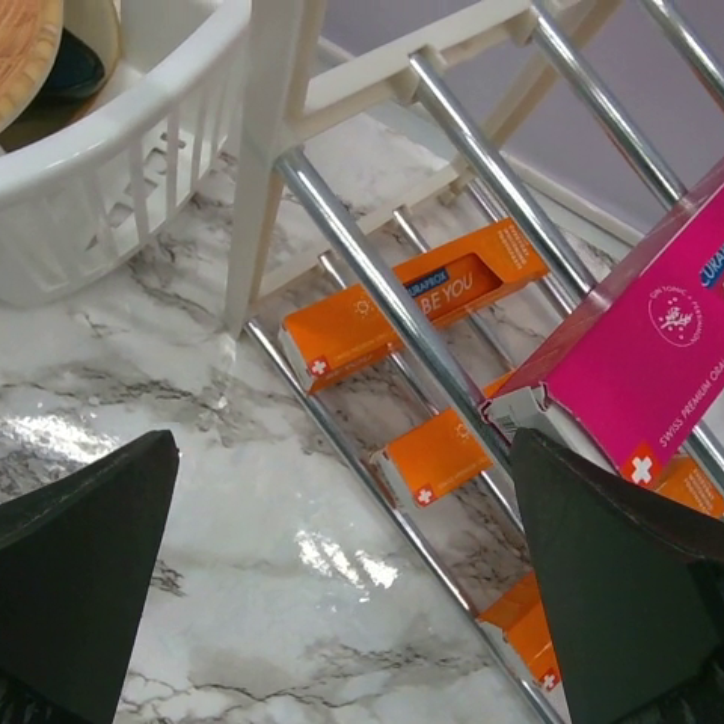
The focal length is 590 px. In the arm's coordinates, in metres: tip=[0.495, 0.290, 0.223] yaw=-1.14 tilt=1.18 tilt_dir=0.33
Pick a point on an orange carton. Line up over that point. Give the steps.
Orange carton: pixel (338, 335)
Where the gripper would land: (265, 501)
Error right in the image ≈ 0.027 m
Error up in the image ≈ 0.078 m
Image right, in the arm's axes = (cos(yaw), sin(yaw)) = (cos(-1.14), sin(-1.14)) = (0.418, -0.909)
Image up, in the arm's axes = (-sin(yaw), cos(yaw)) = (0.909, 0.418)
Move = error right × image right + error up × image up = 0.027 × (0.418, -0.909) + 0.078 × (0.909, 0.418) = (0.082, 0.008) m
Goal = tip + move = (0.495, 0.290) + (0.082, 0.008) = (0.577, 0.298) m
Distance to move = √(0.082² + 0.008²) = 0.082 m
Lined up to begin with (within 0.02 m)? 0.082 ≥ 0.02, so no
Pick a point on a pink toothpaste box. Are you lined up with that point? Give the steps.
Pink toothpaste box: pixel (640, 361)
Where the gripper would land: (265, 501)
Error right in the image ≈ 0.067 m
Error up in the image ≈ 0.018 m
Image right, in the arm's axes = (cos(yaw), sin(yaw)) = (cos(-1.14), sin(-1.14)) = (0.418, -0.909)
Image up, in the arm's axes = (-sin(yaw), cos(yaw)) = (0.909, 0.418)
Move = error right × image right + error up × image up = 0.067 × (0.418, -0.909) + 0.018 × (0.909, 0.418) = (0.044, -0.053) m
Goal = tip + move = (0.495, 0.290) + (0.044, -0.053) = (0.539, 0.237) m
Distance to move = √(0.044² + (-0.053)²) = 0.069 m
Lined up (within 0.02 m)? 0.069 ≥ 0.02, so no
